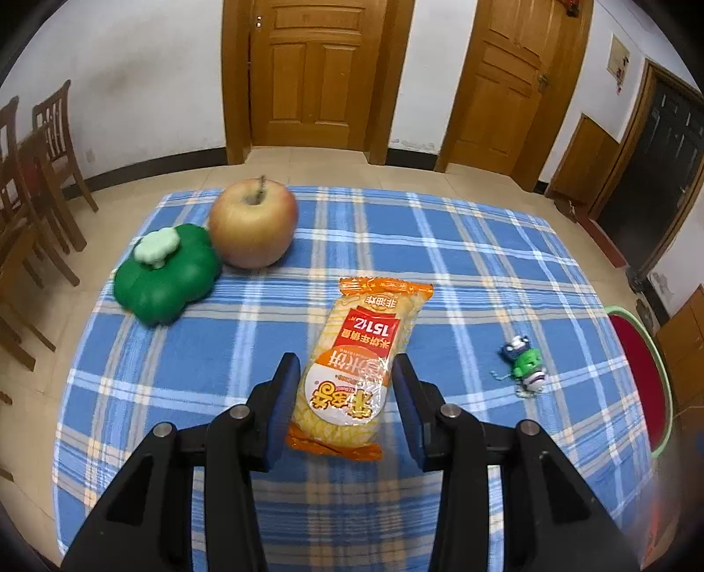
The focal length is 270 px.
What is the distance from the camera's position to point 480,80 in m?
1.26

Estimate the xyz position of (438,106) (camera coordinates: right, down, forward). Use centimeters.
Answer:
(53.2, -110.0, 127.5)

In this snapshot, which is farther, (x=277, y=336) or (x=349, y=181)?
(x=349, y=181)

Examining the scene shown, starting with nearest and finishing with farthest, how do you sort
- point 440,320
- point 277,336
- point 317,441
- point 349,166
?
point 317,441 < point 277,336 < point 440,320 < point 349,166

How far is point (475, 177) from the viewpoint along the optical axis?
5.610ft

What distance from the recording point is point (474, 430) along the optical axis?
0.07 meters

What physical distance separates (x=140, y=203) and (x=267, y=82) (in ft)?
3.49

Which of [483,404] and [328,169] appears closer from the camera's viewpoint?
[483,404]

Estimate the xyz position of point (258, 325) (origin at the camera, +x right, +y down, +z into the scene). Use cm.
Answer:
(-6.0, 2.3, 17.3)

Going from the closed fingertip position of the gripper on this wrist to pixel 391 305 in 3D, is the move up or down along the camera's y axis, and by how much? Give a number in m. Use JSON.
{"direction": "up", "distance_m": 0.028}

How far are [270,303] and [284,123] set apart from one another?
69.45 inches

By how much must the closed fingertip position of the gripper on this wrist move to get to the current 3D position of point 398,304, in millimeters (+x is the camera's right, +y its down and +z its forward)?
(25, -28, 3)

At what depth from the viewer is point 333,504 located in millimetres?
108

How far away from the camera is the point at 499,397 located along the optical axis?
15.5 cm

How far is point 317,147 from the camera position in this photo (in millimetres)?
1661

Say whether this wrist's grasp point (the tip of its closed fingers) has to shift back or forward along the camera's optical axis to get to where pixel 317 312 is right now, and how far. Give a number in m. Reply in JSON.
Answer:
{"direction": "forward", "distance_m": 0.055}

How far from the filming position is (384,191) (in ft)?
0.99

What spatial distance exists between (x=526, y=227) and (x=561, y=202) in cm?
226.0

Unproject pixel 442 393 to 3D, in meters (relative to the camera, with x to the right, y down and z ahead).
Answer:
(0.059, 0.064, 0.155)

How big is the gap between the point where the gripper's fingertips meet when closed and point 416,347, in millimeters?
64

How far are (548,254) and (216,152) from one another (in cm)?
171.2

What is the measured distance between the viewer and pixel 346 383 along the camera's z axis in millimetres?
106

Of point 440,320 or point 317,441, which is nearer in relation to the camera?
point 317,441

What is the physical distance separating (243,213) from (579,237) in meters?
2.31

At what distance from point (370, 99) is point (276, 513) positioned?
1854mm

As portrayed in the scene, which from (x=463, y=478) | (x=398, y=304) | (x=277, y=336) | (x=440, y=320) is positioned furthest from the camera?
(x=440, y=320)

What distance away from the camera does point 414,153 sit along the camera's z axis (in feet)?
5.04
